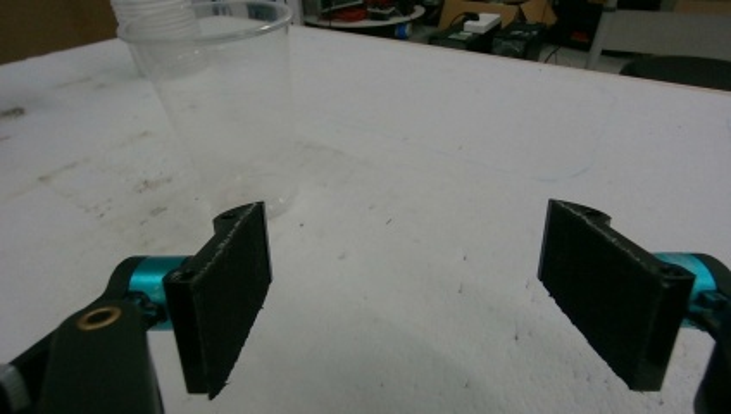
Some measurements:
i need the depth for the point at [599, 133]
Report lengths in millimetres. Format: JSON
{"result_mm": 256}

Give me the range from the camera to the point at [392, 385]. Report lengths in millimetres. Format: JSON
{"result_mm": 128}

What's the z-distance of the point at [481, 202] from the camera in millimetres? Format: JSON
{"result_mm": 202}

Which of the two, the point at [159, 183] or the point at [631, 116], is further from the camera? Format: JSON
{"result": "point at [631, 116]"}

Could you estimate how much farther the point at [512, 157] is from the camera than the point at [197, 90] in millimetres? Format: JSON
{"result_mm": 87}

Distance from the point at [392, 385] to the point at [631, 116] in millimetres? Format: JSON
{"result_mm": 271}

Tell me the distance between the point at [512, 157] and the point at [481, 202]. Report lengths in millimetres. Format: JSON
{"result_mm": 54}

